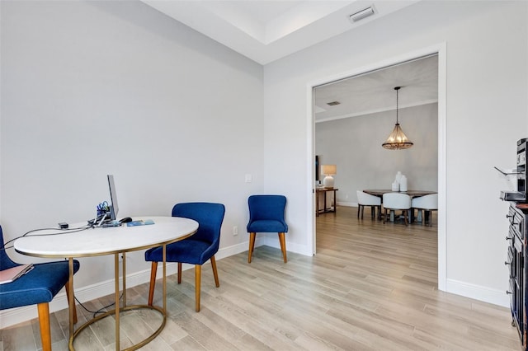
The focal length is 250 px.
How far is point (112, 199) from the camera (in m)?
1.88
